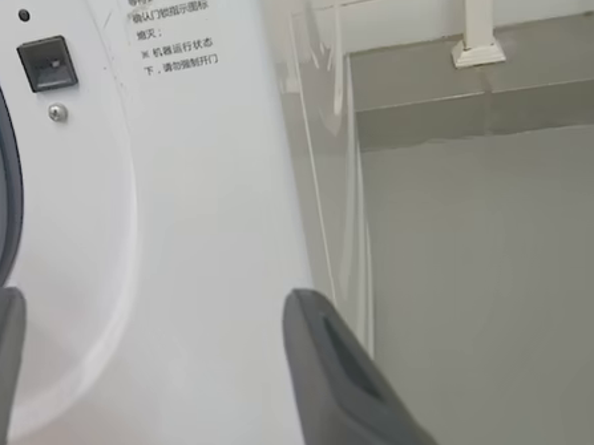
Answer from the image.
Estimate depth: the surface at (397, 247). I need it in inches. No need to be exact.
About 33 inches

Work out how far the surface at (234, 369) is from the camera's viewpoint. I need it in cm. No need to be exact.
About 32 centimeters

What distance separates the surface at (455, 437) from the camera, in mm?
About 625 millimeters

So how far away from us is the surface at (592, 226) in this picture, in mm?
About 830 millimeters

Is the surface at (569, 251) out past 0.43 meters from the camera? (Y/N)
Y

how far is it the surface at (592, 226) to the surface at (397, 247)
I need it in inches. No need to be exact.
About 8 inches

